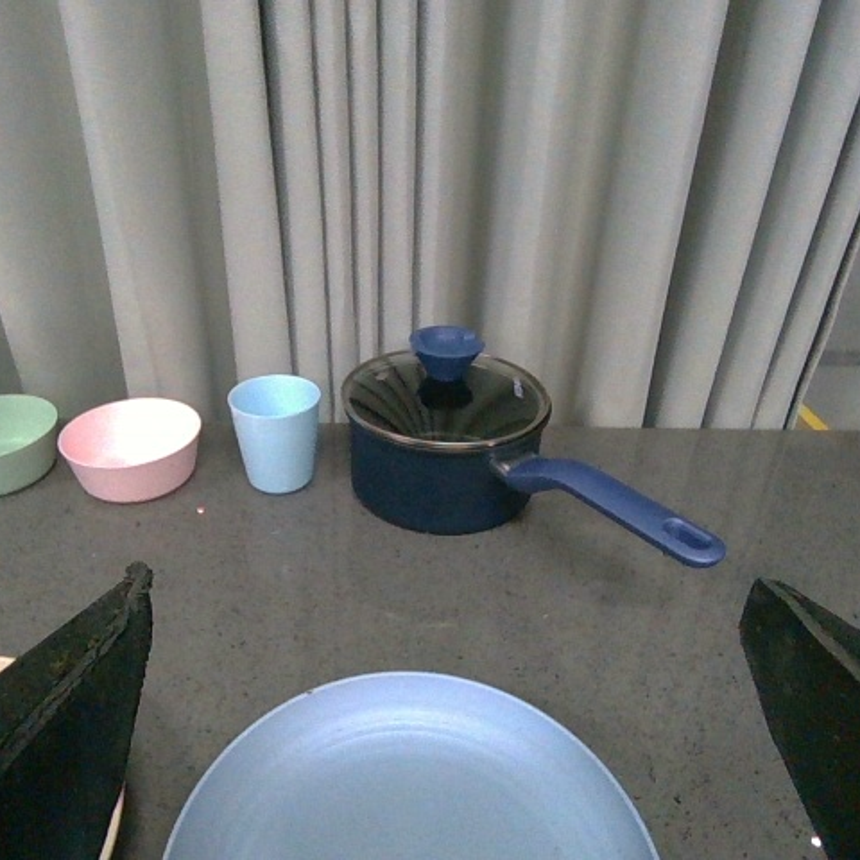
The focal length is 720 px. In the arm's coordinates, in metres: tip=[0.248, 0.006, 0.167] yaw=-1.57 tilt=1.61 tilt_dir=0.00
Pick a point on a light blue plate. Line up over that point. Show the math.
Light blue plate: pixel (409, 773)
Where the gripper would land: below the image
Gap right in the image ≈ -0.001 m
Gap up in the image ≈ 0.172 m
Image right, in the arm's axes = (cos(yaw), sin(yaw)) = (cos(-1.57), sin(-1.57)) = (0.001, -1.000)
Image up, in the arm's axes = (-sin(yaw), cos(yaw)) = (1.000, 0.001)
Move = gap right × image right + gap up × image up = -0.001 × (0.001, -1.000) + 0.172 × (1.000, 0.001) = (0.172, 0.001) m
Target = tip + move = (0.248, 0.006) + (0.172, 0.001) = (0.420, 0.007) m
Distance to move = √(0.172² + 0.001²) = 0.172 m
Lined up before moving (within 0.02 m)? 0.172 ≥ 0.02, so no
